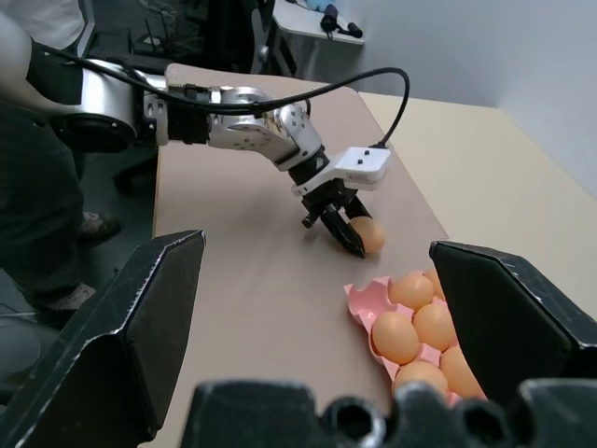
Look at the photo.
- Report the depth value at the surface at x=263, y=226. A rough figure will do. Tell me briefly.
- Somewhere near 444 millimeters.
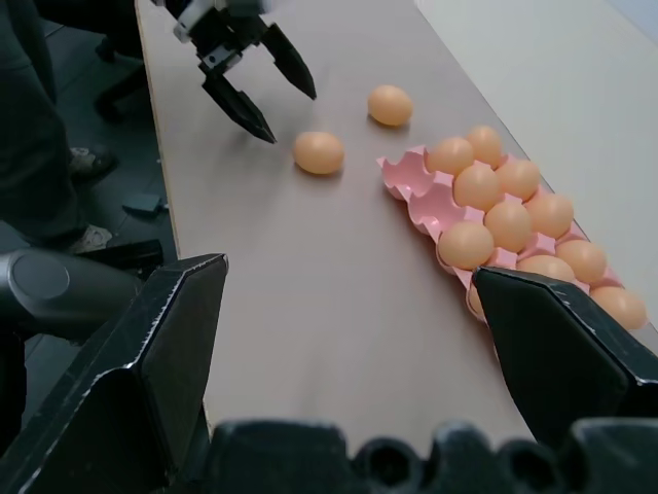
- Report the depth value at the surface at x=359, y=196. A rough figure will do. Tell me briefly.
- Somewhere near 386 millimeters.
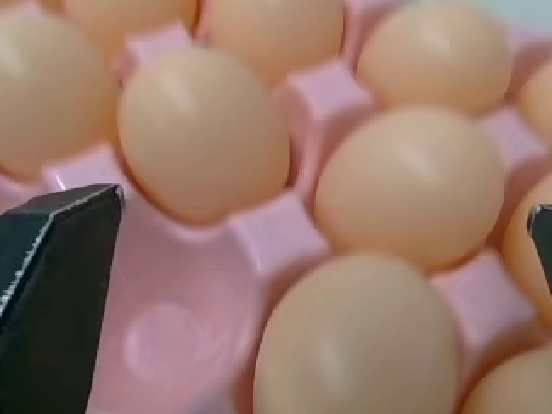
- Report the depth value at the surface at x=350, y=190. A rough figure will do. Tell me briefly.
- Somewhere near 151 millimeters.
